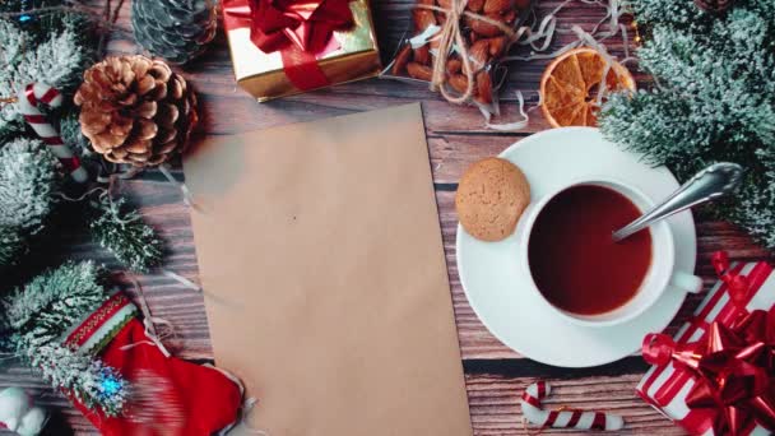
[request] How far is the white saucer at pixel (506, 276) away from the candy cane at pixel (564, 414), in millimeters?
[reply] 101 mm
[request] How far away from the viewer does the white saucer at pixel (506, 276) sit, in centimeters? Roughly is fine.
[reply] 60 cm
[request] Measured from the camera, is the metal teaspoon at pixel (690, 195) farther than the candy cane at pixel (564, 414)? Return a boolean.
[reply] false
